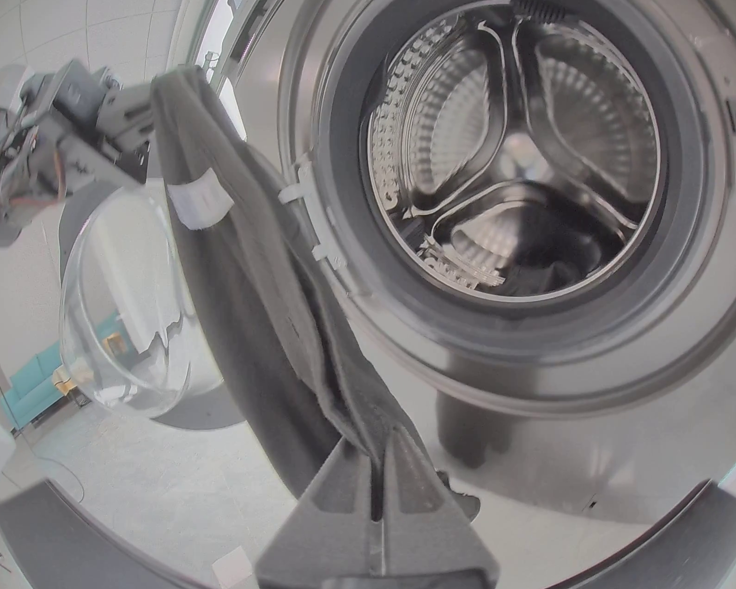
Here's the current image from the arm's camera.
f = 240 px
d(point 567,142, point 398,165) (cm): 33
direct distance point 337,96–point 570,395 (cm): 34
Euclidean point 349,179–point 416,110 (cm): 30
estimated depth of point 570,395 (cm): 16
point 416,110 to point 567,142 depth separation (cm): 14
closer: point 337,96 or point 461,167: point 337,96
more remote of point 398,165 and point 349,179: point 398,165
